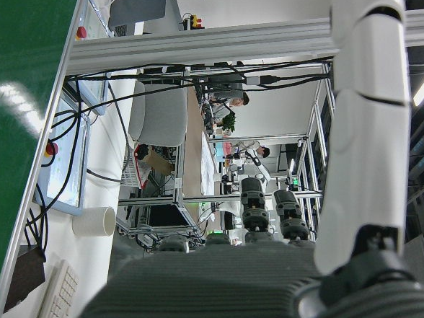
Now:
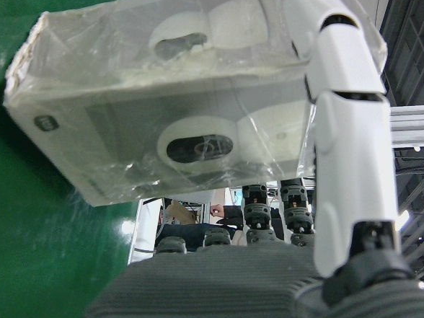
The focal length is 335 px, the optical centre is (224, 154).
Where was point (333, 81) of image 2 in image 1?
moved
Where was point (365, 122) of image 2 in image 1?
moved
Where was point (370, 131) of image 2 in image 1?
moved
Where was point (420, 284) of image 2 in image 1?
on the gripper
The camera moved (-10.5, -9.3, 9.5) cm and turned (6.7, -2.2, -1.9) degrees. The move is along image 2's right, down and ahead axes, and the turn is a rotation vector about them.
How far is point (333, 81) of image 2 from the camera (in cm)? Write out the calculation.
In image 1: it moved, so can't triangulate
Depth ≈ 9.2 cm
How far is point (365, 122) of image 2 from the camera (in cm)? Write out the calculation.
In image 1: it moved, so can't triangulate
Depth ≈ 8.8 cm
